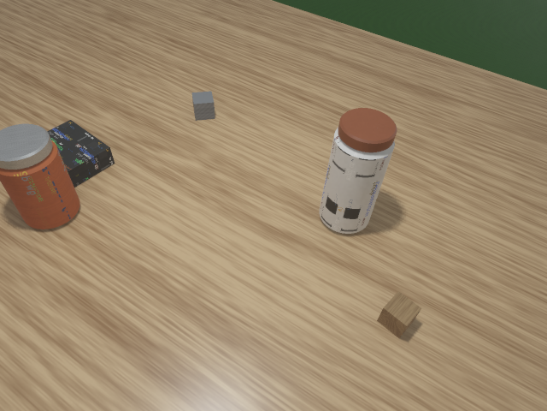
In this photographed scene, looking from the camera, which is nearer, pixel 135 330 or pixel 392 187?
pixel 135 330

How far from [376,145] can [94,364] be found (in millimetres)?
336

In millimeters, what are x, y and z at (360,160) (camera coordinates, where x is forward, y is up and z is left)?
(419, 45, -86)

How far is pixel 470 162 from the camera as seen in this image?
0.614 m

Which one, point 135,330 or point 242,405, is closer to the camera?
point 242,405

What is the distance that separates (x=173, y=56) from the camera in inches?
30.21

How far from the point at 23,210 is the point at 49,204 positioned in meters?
0.029

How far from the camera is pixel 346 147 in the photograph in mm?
422

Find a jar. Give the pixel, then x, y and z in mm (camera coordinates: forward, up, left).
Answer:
(36,176), at (432, 29, 243)

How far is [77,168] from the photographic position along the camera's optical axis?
526 mm

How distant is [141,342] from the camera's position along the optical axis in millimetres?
408

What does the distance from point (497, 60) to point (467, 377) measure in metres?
2.581

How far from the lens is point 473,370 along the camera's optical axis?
1.335 ft

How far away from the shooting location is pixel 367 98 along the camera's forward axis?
709 mm

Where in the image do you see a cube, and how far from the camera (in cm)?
[398, 314], 41.2 cm

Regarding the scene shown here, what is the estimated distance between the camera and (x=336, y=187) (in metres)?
0.460

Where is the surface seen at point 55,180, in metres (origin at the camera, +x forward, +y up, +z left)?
(0.452, 0.027, 0.234)

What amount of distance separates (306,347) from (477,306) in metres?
0.194

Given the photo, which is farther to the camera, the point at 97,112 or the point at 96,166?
the point at 97,112
